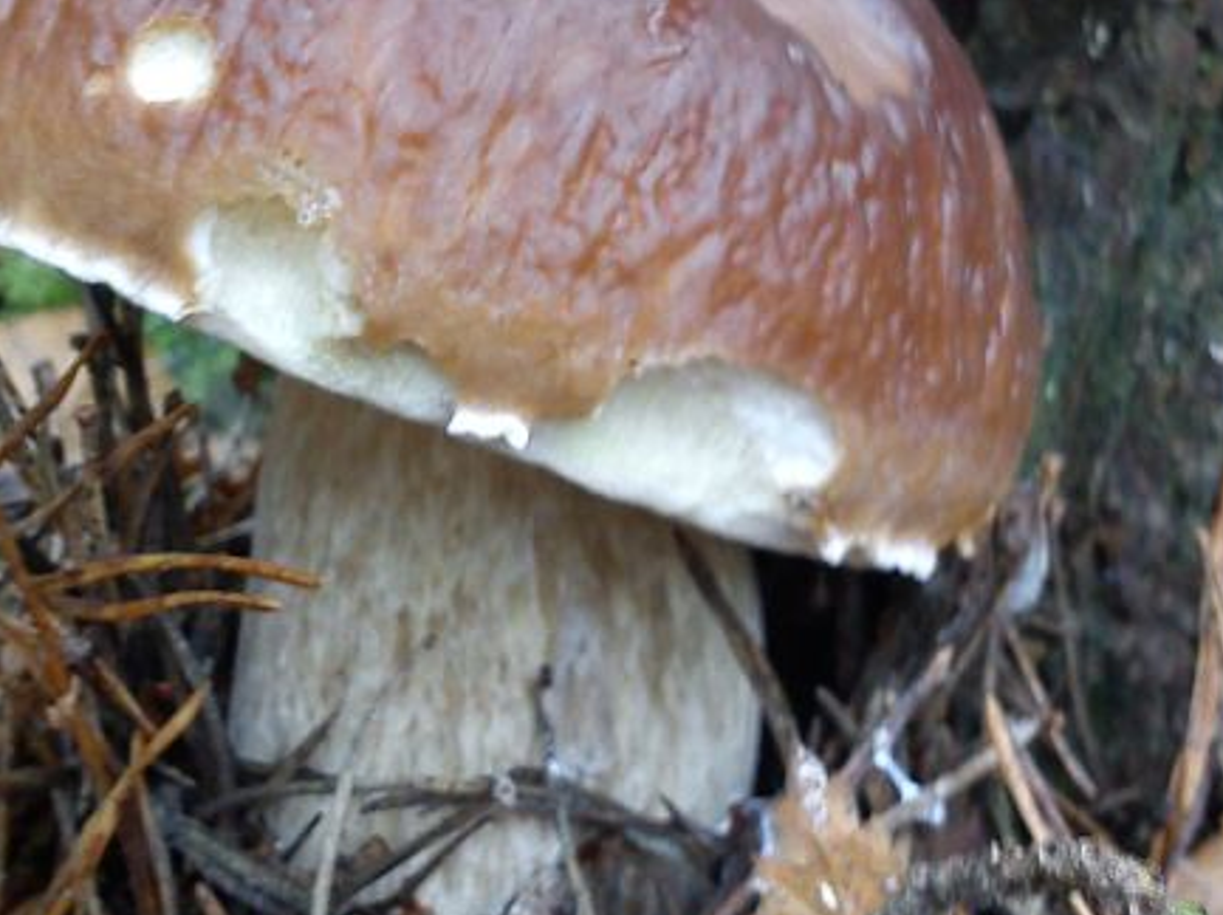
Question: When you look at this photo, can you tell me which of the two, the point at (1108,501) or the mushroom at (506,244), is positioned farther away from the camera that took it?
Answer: the point at (1108,501)

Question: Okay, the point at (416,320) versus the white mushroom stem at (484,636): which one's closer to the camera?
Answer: the point at (416,320)

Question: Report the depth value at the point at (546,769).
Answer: 21.6 cm

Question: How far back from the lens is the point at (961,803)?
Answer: 22.9 cm

